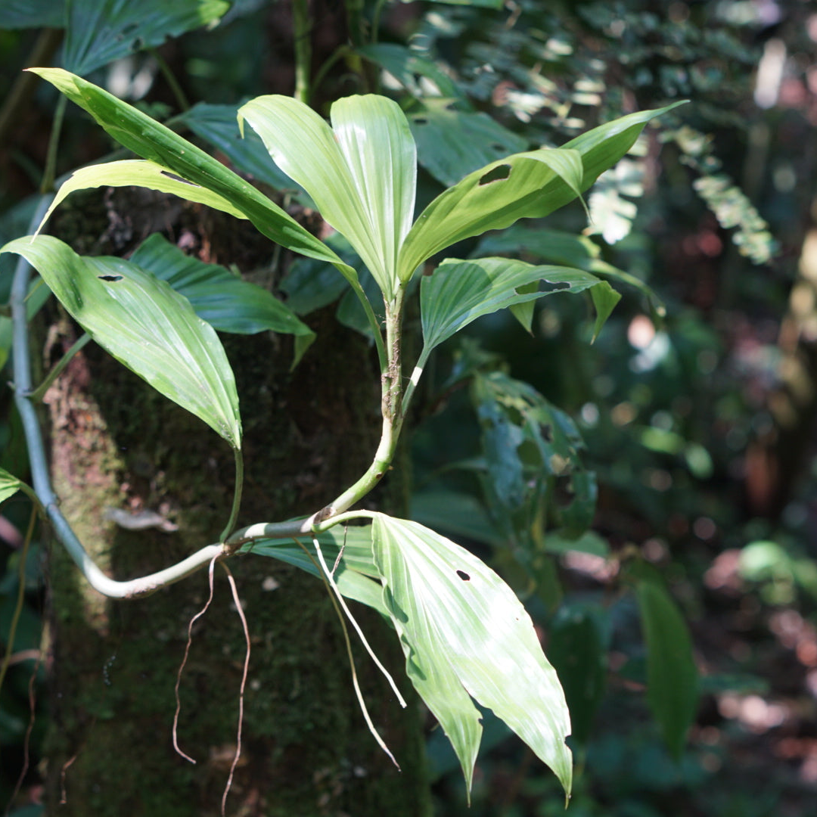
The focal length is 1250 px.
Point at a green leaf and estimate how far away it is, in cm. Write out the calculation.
Position in the image: (188, 164)
Opposite edges: (29, 69), (355, 274)
Apparent span = √((355 - 29)² + (274 - 69)²) = 385 px
True span ≈ 20.6 cm
Depth = focal length × true span / apparent span = 1250 × 20.6 / 385 = 66.9 cm
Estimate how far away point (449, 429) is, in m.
1.933
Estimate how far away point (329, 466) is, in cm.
91.4
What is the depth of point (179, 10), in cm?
92.7
